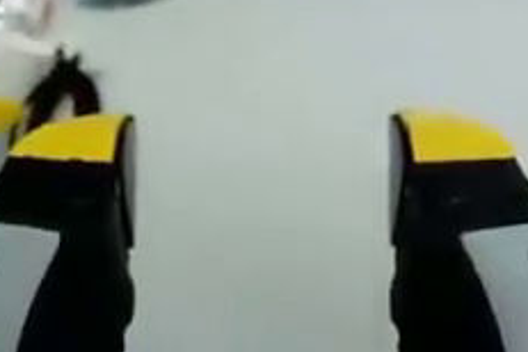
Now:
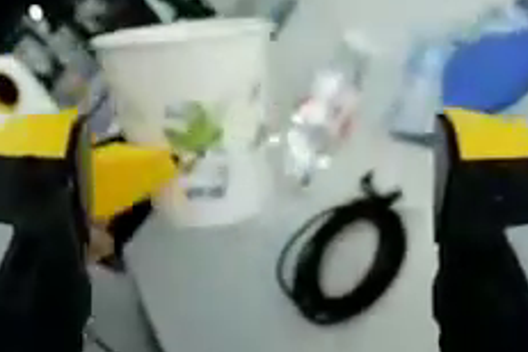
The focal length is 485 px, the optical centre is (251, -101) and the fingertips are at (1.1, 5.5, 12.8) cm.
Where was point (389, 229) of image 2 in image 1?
[81, 91]
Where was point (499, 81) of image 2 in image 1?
out of view
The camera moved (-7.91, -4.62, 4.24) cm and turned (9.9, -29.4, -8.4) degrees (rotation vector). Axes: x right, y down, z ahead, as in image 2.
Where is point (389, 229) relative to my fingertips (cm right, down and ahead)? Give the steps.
Same point in image 1: (81, 91)
Lens distortion: too large to triangulate
Depth by eye: about 27.7 cm
Right of the camera: about 9.8 cm
Down from the camera: about 23.6 cm
From the fingertips = (right, down, depth) - fingertips = (9.8, 23.6, 27.7) - (1.1, 5.5, 12.8) = (8.7, 18.1, 14.9) cm
Between the fingers? no
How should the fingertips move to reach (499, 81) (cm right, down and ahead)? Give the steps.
Same point in image 1: out of view, so can't triangulate
Depth by eye: about 30.0 cm
Right of the camera: about 17.9 cm
Down from the camera: about 13.2 cm
From the fingertips = (right, down, depth) - fingertips = (17.9, 13.2, 30.0) - (1.1, 5.5, 12.8) = (16.8, 7.7, 17.2) cm
Between the fingers? no
